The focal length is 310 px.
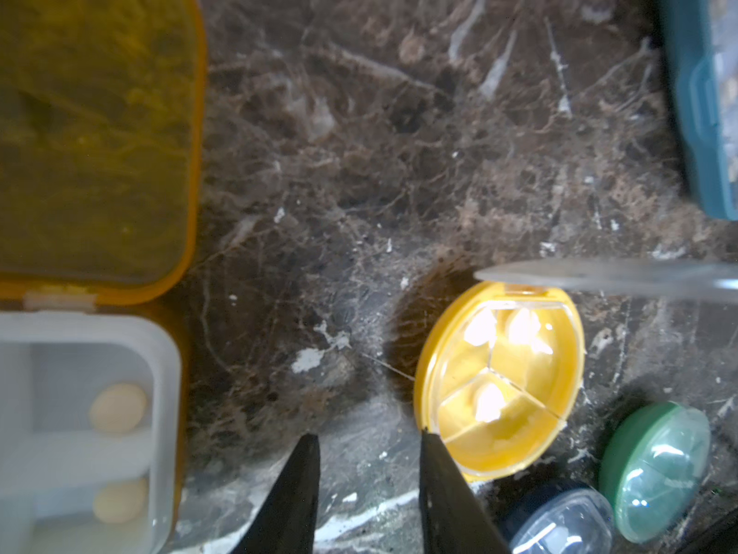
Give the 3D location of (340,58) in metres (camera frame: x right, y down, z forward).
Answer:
(-0.008, -0.058, 0.089)

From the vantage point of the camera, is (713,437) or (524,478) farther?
(713,437)

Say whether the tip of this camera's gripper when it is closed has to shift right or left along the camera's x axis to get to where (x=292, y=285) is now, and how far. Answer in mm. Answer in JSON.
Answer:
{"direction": "left", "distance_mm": 24}

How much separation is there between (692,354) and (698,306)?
0.100ft

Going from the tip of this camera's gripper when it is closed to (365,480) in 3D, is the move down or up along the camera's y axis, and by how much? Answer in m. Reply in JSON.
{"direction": "down", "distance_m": 0.023}

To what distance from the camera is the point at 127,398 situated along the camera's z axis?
79mm

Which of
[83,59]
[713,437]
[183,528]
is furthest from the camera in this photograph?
[713,437]

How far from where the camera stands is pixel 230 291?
90mm

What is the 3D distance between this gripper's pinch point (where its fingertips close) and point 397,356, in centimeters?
3.2

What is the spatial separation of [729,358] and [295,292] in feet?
0.940

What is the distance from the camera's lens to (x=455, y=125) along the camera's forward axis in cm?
10.5

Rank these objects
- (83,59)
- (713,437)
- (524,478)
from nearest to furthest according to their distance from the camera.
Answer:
(83,59)
(524,478)
(713,437)

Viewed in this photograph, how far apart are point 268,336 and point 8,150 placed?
0.071 m

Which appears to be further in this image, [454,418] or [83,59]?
[454,418]

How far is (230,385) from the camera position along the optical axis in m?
0.095

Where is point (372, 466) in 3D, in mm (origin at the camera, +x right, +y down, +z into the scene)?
(1, 68, 119)

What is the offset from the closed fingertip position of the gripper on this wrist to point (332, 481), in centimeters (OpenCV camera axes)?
(-1.3, 2.0, 1.9)

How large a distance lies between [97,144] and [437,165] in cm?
9.3

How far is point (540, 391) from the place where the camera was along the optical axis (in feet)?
0.425

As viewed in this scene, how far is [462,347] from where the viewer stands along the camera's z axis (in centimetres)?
11.5

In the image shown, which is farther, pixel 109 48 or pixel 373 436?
pixel 373 436

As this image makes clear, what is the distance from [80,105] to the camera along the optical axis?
7.1 centimetres

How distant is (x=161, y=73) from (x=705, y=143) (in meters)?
0.202

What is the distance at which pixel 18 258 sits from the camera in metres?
0.071

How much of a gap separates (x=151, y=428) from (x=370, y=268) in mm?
74

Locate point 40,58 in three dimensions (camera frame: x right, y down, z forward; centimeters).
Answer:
(-7.1, -4.4, 6.7)

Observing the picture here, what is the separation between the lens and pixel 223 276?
0.088m
